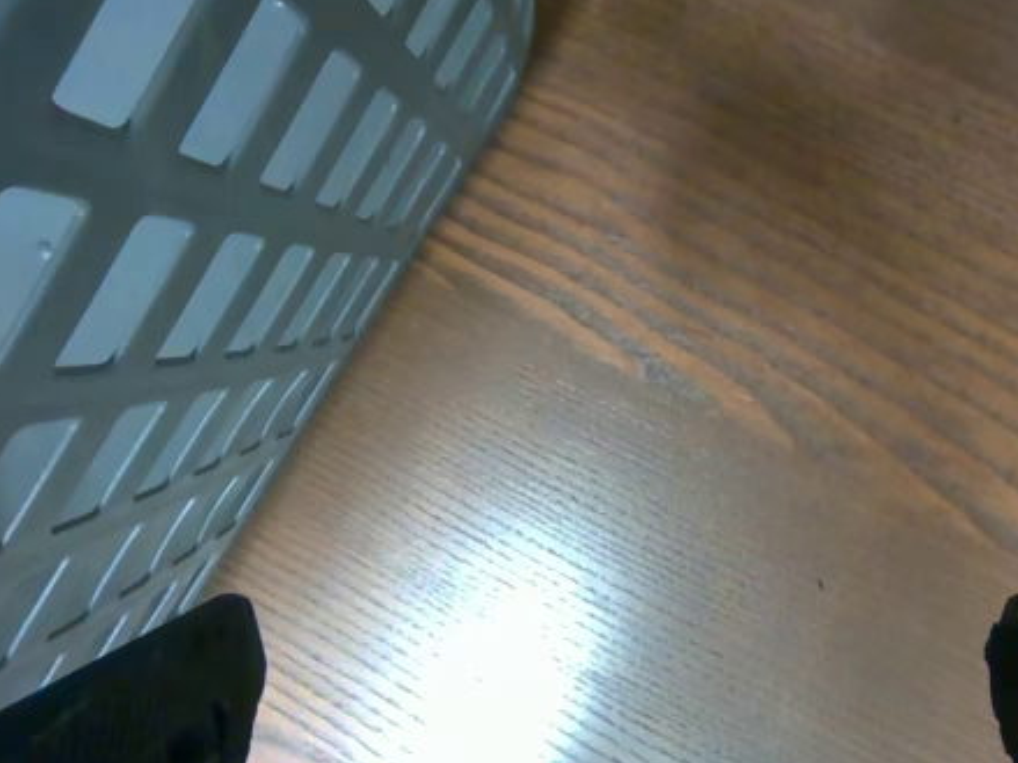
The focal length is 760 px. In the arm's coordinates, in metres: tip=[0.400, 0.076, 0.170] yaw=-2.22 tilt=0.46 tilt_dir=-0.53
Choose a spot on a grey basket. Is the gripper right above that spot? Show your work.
Grey basket: pixel (182, 128)
Spot straight below the gripper: (643, 467)
Offset right in the picture ≈ -0.059 m
Offset up in the picture ≈ 0.067 m
Picture right, in the arm's axes = (cos(yaw), sin(yaw)) = (cos(-2.22), sin(-2.22)) = (-0.605, -0.797)
Picture up, in the arm's axes = (-sin(yaw), cos(yaw)) = (0.797, -0.605)
Move = offset right × picture right + offset up × picture up = -0.059 × (-0.605, -0.797) + 0.067 × (0.797, -0.605) = (0.089, 0.006) m
New position = tip + move = (0.400, 0.076) + (0.089, 0.006) = (0.489, 0.082) m
Distance to move = √(0.089² + 0.006²) = 0.089 m
Lined up (within 0.02 m)? 0.089 ≥ 0.02, so no
